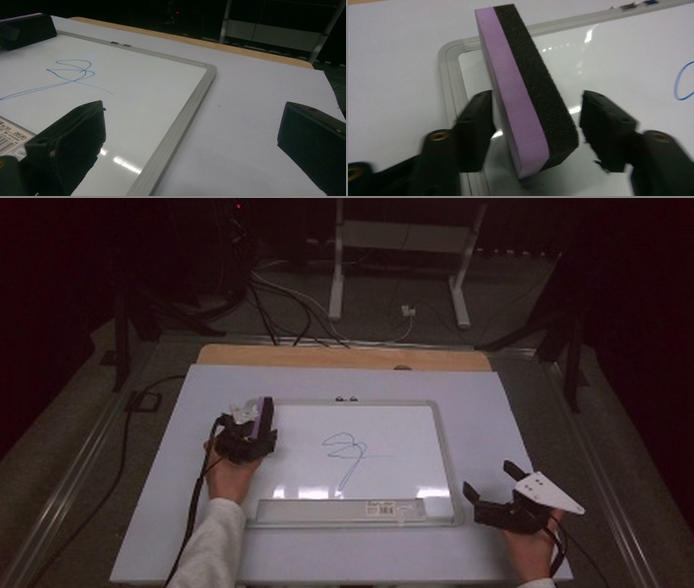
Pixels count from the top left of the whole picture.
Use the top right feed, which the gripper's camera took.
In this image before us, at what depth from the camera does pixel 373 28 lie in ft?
0.638

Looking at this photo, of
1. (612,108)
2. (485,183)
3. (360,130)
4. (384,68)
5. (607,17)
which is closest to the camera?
(612,108)

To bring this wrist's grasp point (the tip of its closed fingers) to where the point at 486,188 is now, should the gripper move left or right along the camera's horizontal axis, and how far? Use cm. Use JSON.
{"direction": "left", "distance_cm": 3.1}

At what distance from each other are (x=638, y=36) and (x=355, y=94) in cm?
27.6

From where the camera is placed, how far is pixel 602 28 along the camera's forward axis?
7.49 inches

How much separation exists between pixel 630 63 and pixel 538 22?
4.22 inches

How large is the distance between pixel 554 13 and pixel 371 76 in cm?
20.4

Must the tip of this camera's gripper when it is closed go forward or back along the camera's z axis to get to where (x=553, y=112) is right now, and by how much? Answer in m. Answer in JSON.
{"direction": "back", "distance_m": 0.044}

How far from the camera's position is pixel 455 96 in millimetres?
140

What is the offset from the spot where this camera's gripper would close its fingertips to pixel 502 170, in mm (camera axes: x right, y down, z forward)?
(-22, 39, 2)

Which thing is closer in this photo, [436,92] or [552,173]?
[552,173]

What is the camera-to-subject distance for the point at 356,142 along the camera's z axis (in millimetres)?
131

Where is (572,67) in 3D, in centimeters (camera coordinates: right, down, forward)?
(4.7, -2.8, 16.1)

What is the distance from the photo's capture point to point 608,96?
14.6 centimetres

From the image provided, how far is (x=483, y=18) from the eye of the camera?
0.103 meters

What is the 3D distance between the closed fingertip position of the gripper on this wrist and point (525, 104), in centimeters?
4.4

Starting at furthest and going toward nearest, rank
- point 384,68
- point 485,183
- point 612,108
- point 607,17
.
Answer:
point 607,17 > point 384,68 > point 485,183 > point 612,108

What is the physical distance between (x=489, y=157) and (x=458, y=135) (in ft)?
0.180

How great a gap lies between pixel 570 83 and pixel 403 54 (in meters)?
0.165

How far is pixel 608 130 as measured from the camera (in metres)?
0.071

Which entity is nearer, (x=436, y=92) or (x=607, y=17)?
(x=436, y=92)

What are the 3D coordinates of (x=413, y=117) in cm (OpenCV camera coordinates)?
(-8.7, 1.5, 14.2)

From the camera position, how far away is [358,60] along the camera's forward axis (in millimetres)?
171

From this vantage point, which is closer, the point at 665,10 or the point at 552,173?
the point at 552,173

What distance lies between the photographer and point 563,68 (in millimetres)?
160

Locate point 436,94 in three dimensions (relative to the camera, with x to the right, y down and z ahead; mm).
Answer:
(-73, -3, 153)
